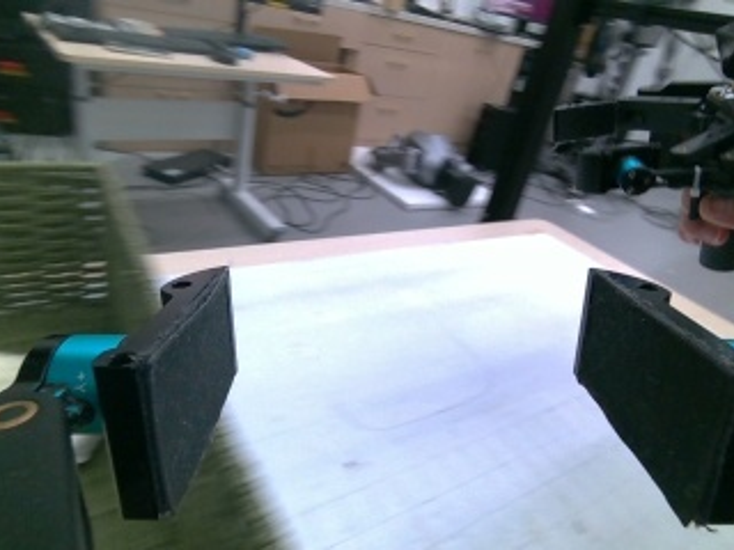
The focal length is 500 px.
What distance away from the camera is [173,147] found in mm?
2491

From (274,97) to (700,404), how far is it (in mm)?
2422

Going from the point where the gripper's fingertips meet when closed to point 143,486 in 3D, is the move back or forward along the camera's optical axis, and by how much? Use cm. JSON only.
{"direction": "back", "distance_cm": 4.6}

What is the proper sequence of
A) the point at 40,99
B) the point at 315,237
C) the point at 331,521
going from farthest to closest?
the point at 40,99 > the point at 315,237 > the point at 331,521

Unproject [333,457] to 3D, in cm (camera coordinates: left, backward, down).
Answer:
(2.1, -31.7, 11.6)

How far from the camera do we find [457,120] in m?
3.45

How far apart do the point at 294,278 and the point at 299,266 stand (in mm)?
23

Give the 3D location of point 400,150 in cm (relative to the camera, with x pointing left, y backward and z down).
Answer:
(-18.4, -277.6, -69.5)

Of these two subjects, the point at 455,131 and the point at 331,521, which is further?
the point at 455,131

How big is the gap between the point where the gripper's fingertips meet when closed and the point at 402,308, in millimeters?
375

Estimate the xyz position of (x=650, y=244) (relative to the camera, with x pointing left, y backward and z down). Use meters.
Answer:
(-1.657, -2.929, -0.181)

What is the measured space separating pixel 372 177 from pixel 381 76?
2.332ft

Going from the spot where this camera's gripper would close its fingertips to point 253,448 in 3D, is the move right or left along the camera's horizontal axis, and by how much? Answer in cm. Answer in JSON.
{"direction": "left", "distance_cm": 7.9}

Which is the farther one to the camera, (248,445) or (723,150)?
(248,445)

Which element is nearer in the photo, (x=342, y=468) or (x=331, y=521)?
(x=331, y=521)

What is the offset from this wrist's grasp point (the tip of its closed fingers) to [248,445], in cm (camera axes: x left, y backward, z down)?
(8.2, -19.8, 10.0)

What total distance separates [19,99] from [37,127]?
138 millimetres

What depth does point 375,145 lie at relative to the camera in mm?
3196

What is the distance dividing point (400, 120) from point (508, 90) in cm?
93.6

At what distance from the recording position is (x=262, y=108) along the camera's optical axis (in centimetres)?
240.3

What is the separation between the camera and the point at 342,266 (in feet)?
1.75

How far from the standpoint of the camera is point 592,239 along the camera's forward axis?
2.78m

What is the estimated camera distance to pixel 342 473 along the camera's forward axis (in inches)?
12.14

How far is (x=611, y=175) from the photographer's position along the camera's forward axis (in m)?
0.28

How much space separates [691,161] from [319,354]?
10.96 inches

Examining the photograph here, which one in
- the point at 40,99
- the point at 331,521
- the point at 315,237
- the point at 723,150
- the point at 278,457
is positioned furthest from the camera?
the point at 40,99

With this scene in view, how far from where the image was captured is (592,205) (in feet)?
11.04
